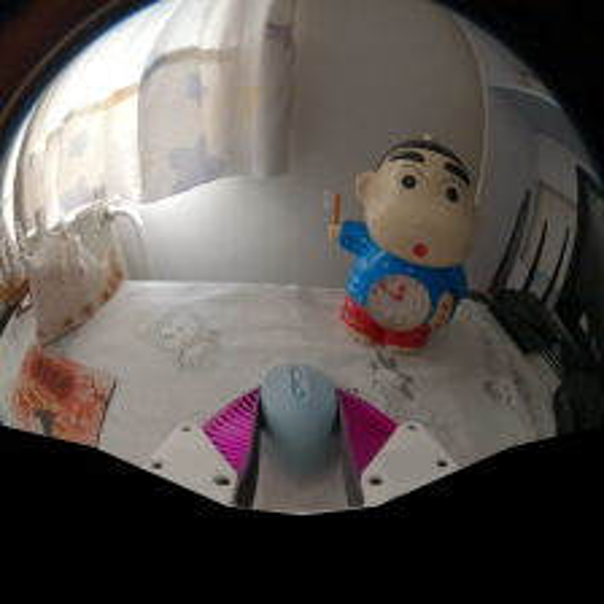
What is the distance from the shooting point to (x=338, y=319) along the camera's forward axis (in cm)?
28.4

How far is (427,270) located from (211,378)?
0.222 metres

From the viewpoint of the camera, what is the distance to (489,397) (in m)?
0.188

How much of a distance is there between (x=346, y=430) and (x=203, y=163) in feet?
1.515

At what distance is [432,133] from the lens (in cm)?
35.0

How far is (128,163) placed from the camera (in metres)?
0.310

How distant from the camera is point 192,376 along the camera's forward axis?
0.667 feet

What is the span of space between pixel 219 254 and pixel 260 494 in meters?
0.536

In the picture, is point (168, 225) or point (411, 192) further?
point (168, 225)

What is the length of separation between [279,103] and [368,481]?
1.490 feet

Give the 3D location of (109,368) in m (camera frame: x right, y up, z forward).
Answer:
(-0.216, -0.075, 0.187)

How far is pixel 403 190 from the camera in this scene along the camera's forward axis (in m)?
0.152

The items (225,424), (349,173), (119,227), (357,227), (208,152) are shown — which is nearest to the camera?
(225,424)

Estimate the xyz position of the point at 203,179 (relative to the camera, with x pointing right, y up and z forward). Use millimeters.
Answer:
(-190, 235, 383)

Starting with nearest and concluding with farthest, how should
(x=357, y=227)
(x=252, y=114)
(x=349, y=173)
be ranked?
(x=357, y=227) < (x=252, y=114) < (x=349, y=173)

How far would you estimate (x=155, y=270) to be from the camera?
581 mm

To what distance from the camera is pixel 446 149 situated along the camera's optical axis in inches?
5.56

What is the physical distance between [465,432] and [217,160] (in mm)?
574

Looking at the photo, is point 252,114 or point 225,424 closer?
point 225,424

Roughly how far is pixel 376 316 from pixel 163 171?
39.5 cm

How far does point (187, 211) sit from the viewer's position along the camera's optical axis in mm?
491

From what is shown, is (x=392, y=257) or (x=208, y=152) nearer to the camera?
(x=392, y=257)

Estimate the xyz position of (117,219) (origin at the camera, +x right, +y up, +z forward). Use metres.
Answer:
(-0.511, 0.224, 0.467)
